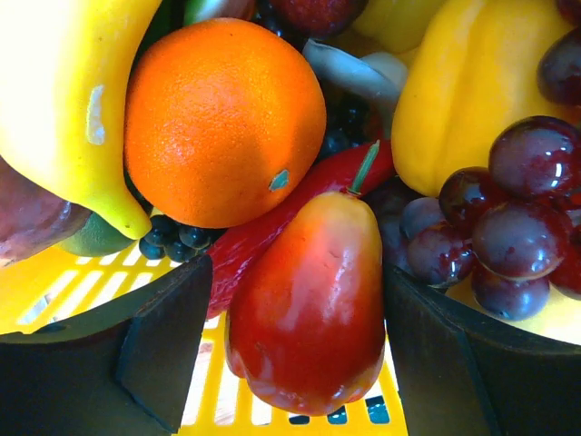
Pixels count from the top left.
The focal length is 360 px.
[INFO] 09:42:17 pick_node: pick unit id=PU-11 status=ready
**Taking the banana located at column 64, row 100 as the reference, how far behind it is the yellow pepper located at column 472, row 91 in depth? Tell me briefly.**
About 2.4 centimeters further away.

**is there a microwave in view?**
No, there's no microwave in view.

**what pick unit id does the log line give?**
The pick unit id in the log is PU-11.

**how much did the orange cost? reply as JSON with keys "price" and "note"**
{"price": null, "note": "can't tell the price from a photo"}

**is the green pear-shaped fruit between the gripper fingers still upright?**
The pear-shaped fruit between the fingers is mostly red, not green, and its stem end points up in the image.

